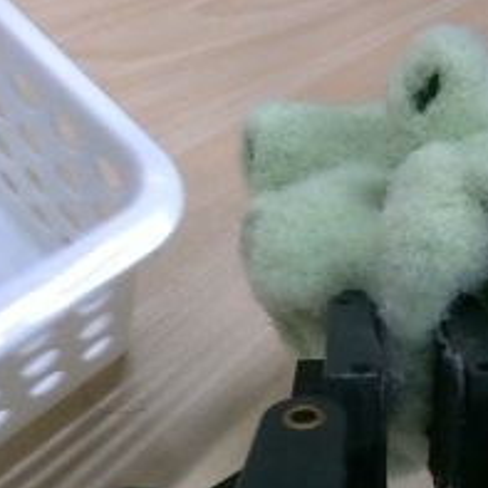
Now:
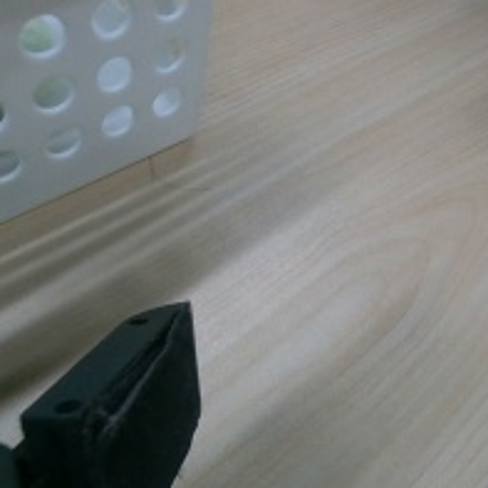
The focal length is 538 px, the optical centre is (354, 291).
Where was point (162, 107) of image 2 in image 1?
[90, 353]
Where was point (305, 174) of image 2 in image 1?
[241, 372]
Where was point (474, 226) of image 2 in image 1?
hidden
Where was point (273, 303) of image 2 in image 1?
out of view
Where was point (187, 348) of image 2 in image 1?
on the gripper
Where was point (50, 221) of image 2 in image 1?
out of view
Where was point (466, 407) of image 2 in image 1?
out of view
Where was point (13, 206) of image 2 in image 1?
out of view
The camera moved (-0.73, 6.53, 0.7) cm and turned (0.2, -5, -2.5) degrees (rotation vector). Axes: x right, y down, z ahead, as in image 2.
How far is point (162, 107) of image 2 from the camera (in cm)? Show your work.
In image 1: (90, 353)
Lens distortion: small
Corrected for the turn = (90, 353) rotated by (-0.2, 5, 2.5) degrees = (144, 342)
Parallax in y = 342 - 107 = 235 px
Pixels from centre = 342 - 291 = 51 px
Depth = (focal length * move down - pixels from centre * move ahead) / parallax = (538 * 6.53 - 51 * 0.7) / 235 = (3513.14 - 35.7) / 235 = 3477.44 / 235 = 14.8 cm
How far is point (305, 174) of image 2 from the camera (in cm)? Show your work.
In image 1: (241, 372)
Lens distortion: small
Corrected for the turn = (241, 372) rotated by (-0.2, 5, 2.5) degrees = (286, 369)
Parallax in y = 369 - 174 = 195 px
Pixels from centre = 369 - 291 = 78 px
Depth = (focal length * move down - pixels from centre * move ahead) / parallax = (538 * 6.53 - 78 * 0.7) / 195 = (3513.14 - 54.6) / 195 = 3458.54 / 195 = 17.7 cm
